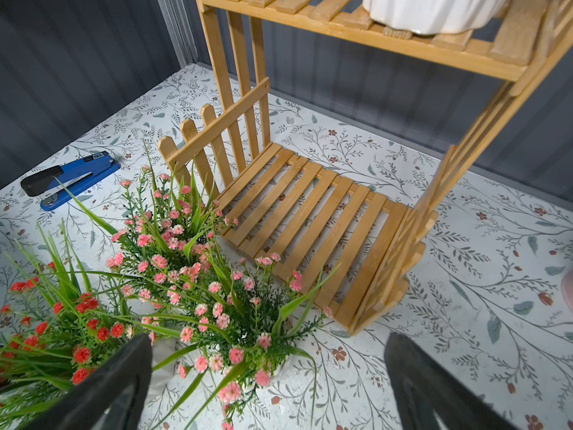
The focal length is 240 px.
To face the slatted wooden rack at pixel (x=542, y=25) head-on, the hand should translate 17.4 cm right and 11.9 cm up.
